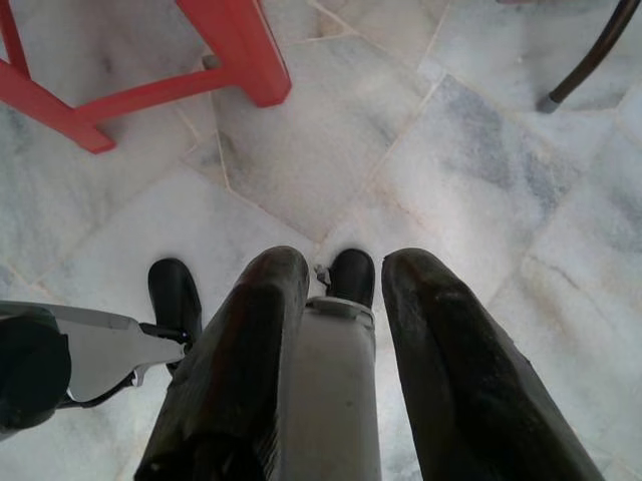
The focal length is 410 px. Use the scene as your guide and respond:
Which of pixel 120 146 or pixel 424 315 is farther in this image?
pixel 120 146

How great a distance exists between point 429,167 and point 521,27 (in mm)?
258

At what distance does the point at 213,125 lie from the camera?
635 mm

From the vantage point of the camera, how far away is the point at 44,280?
0.65 m

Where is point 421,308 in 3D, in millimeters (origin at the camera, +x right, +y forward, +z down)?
(18, 70, 13)

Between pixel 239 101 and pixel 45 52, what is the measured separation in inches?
12.48

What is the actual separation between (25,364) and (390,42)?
61.2 centimetres

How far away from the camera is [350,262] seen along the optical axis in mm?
620

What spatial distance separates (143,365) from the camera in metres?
0.45

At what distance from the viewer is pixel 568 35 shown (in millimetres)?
613

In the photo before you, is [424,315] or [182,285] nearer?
[424,315]

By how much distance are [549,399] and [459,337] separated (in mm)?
15

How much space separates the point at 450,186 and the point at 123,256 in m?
0.54

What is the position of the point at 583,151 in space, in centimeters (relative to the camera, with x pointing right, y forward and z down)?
(41.4, 62.2, -13.0)

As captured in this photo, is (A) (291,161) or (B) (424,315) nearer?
(B) (424,315)

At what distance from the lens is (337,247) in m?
0.64

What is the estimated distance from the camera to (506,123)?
624 millimetres

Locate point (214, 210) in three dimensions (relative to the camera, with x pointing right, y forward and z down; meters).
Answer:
(-0.169, 0.640, -0.038)

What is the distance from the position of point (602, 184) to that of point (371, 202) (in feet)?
1.19

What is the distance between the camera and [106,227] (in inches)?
25.35

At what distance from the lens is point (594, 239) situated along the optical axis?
0.63 meters
